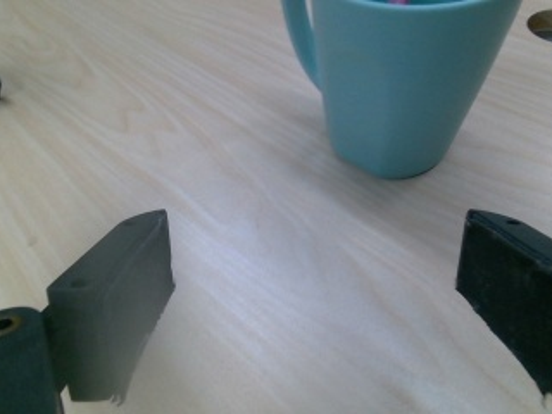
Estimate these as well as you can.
**Calculate the distance from the mug at (404, 81) to the spot at (392, 166).
a. 12.2 centimetres b. 58.5 centimetres c. 26.8 centimetres d. 5.6 centimetres**
d. 5.6 centimetres

**Calculate the distance from the spot at (511, 213) to the spot at (313, 271).
a. 22.5 centimetres b. 32.8 centimetres c. 15.4 centimetres d. 10.6 centimetres**
d. 10.6 centimetres

**Calculate the distance from the spot at (526, 301) to the spot at (414, 195).
a. 23.8 centimetres b. 13.4 centimetres**
b. 13.4 centimetres

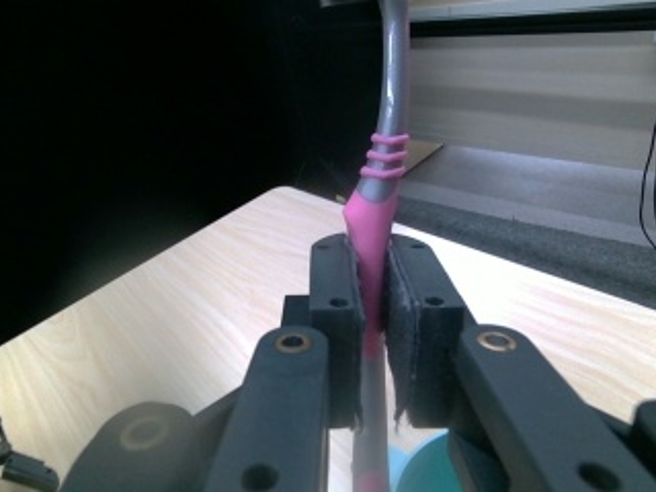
**Calculate the distance from the toothbrush at (378, 206) to the mug at (419, 466).
a. 7.9 centimetres b. 14.8 centimetres**
b. 14.8 centimetres

**Calculate the distance from the spot at (536, 214) to the spot at (568, 64).
a. 53.6 centimetres b. 26.8 centimetres c. 37.9 centimetres d. 18.9 centimetres**
a. 53.6 centimetres

**Calculate the distance from the spot at (456, 236) to the spot at (488, 281).
a. 68.4 centimetres b. 119.5 centimetres**
b. 119.5 centimetres

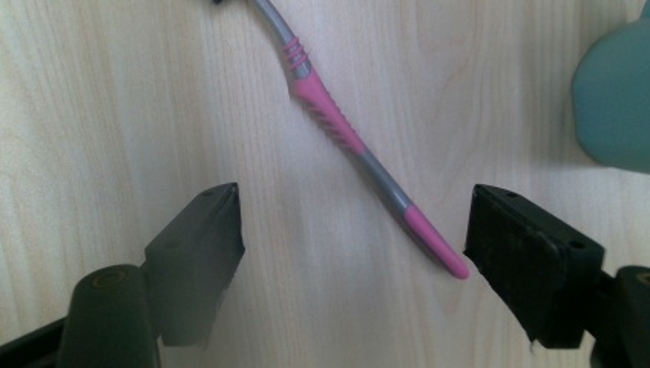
**Calculate the distance from the spot at (402, 91) to the toothbrush at (361, 144).
a. 2.3 centimetres b. 5.0 centimetres c. 3.4 centimetres**
c. 3.4 centimetres

**Calculate the distance from the spot at (141, 131) to the table at (98, 98).**
1.8 centimetres

**Calculate the distance from the spot at (281, 95) to the spot at (518, 241).
a. 5.2 centimetres b. 9.9 centimetres**
b. 9.9 centimetres

